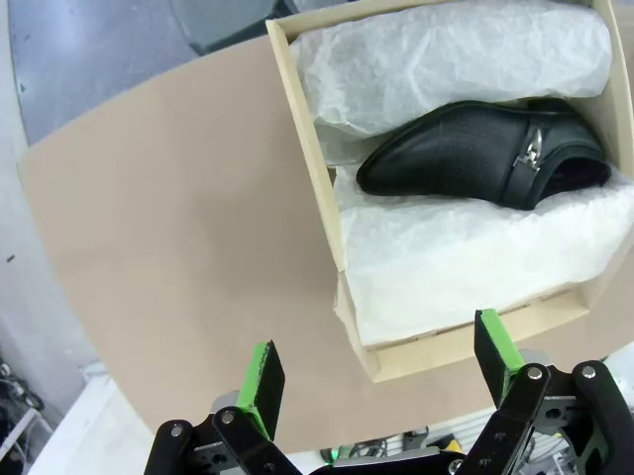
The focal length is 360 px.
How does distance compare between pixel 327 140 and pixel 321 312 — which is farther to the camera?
pixel 321 312

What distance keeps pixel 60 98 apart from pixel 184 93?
1330mm

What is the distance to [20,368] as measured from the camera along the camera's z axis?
5.446ft

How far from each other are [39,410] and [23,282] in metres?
1.045

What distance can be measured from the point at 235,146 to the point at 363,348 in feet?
0.888

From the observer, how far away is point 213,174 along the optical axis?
1.284ft

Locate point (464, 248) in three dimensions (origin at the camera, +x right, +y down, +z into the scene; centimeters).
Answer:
(12.6, 0.5, 29.3)

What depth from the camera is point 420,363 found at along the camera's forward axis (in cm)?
43.9

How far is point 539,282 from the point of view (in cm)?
35.8

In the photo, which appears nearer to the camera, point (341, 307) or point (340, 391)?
point (341, 307)

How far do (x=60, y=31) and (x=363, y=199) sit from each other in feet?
5.346

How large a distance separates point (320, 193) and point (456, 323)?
0.242m

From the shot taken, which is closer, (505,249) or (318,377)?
(505,249)

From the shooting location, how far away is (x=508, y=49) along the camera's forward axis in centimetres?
25.1

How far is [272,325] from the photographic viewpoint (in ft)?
1.504

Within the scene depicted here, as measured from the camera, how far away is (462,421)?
0.717m

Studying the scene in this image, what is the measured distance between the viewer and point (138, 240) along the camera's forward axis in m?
0.418

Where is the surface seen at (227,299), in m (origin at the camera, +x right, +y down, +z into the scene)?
(-0.116, 0.072, 0.446)

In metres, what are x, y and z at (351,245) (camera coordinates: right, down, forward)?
(0.027, 0.002, 0.293)

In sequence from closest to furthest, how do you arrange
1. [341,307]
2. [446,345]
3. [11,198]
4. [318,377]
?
[341,307] < [446,345] < [318,377] < [11,198]

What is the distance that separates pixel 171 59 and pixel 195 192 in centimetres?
104.4

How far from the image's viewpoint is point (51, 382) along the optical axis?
5.496 feet

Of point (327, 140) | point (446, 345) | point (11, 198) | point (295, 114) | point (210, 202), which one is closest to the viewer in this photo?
point (295, 114)
